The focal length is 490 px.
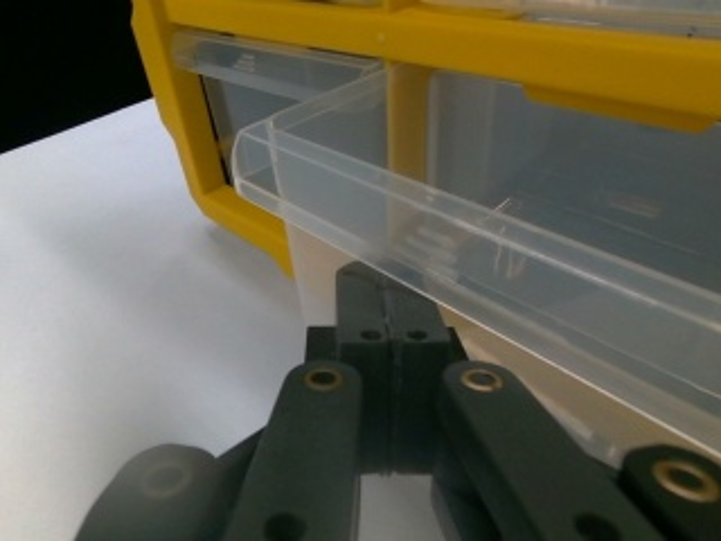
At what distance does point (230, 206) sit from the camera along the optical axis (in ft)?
0.80

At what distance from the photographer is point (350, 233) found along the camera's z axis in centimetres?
10.1

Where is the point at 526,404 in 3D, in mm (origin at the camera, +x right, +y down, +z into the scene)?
(22, 18, 67)

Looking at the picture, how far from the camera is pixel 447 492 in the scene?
0.07 meters

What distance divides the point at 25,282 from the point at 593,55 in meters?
0.27

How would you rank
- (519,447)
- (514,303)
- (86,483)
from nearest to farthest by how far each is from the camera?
(519,447) < (514,303) < (86,483)

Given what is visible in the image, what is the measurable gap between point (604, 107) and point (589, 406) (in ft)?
0.21

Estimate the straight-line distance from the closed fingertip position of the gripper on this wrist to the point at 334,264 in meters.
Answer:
0.01

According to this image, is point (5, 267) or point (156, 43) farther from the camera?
point (5, 267)

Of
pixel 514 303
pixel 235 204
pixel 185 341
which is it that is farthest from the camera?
pixel 235 204

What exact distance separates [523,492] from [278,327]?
16.8 centimetres

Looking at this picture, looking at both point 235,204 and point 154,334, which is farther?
point 235,204

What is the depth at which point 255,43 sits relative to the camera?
17.8 cm

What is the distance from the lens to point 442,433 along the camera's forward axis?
3.02 inches

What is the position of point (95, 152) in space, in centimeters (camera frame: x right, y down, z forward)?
(-20.5, -9.1, 36.5)

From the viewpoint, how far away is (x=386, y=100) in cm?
14.4

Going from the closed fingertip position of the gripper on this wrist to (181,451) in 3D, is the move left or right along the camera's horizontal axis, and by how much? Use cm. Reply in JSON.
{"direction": "left", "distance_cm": 2.4}

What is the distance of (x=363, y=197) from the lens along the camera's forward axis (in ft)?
0.30

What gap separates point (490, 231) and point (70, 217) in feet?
0.97

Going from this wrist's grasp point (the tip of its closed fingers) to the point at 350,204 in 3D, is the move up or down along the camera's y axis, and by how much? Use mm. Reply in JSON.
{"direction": "up", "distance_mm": 19}

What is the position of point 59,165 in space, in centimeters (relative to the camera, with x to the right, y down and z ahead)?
(-22.5, -7.9, 35.3)

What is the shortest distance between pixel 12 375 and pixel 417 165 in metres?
0.18

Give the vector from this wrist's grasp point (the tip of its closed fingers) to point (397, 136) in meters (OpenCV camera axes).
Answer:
(0.009, -0.047, 0.038)

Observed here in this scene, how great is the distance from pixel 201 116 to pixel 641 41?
0.634 feet

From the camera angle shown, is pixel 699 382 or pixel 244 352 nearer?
pixel 699 382

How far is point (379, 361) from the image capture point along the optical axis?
8.1cm

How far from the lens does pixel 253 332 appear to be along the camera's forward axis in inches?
8.24
